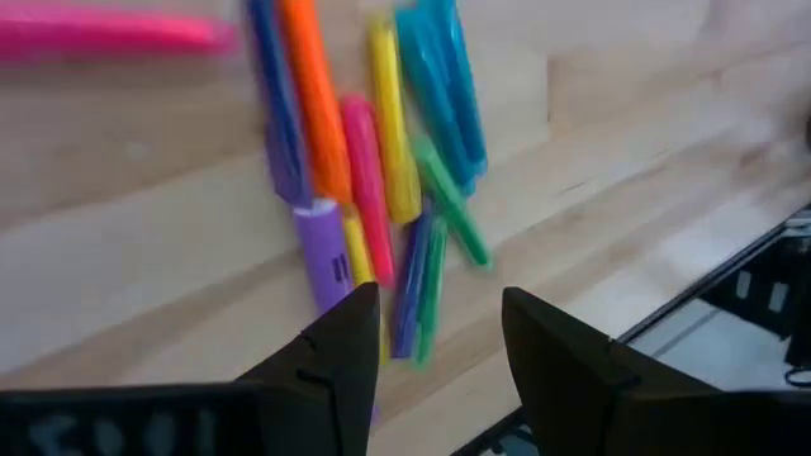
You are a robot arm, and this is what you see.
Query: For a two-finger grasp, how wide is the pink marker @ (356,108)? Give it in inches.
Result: 0.5 inches
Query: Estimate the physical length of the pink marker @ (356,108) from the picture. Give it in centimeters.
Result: 8.4 centimeters
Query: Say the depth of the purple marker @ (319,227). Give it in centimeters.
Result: 16.1 centimeters
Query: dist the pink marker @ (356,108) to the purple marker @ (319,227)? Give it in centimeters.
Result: 4.9 centimeters
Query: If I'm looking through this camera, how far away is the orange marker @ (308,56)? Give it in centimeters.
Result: 14.4 centimeters
